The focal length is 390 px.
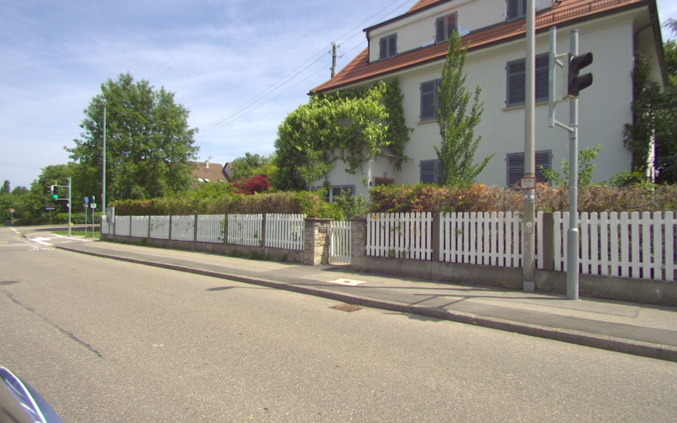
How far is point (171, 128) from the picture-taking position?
128 feet

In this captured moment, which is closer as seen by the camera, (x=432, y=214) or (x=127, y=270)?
(x=432, y=214)

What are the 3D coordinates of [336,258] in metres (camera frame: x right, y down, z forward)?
(-0.06, 1.25, 10.82)

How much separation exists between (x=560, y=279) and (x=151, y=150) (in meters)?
37.8

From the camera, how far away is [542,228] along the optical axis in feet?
22.6

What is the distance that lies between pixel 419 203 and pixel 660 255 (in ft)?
13.9

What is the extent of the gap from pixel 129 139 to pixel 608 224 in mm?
41143

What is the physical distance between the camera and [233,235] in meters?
13.5

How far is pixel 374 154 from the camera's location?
14.4 meters

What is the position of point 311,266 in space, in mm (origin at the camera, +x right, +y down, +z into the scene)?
(-749, 1461, 10693)

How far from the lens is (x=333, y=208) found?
12753 millimetres

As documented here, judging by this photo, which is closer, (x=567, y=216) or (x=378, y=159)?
(x=567, y=216)

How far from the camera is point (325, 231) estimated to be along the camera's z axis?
10.9 m

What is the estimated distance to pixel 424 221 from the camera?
8.39m

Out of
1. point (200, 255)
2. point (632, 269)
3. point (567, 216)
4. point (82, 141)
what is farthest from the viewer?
point (82, 141)

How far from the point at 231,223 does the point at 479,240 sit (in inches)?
346

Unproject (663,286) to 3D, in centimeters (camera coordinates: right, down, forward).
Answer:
(478, 108, 574)

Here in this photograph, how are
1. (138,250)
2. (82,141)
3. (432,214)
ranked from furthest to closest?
(82,141) → (138,250) → (432,214)

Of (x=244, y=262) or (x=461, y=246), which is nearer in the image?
(x=461, y=246)

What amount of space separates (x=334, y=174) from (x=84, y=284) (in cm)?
937

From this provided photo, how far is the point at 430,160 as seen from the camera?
14.9 meters

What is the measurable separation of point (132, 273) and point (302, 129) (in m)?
8.96

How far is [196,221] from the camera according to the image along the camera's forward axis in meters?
15.3
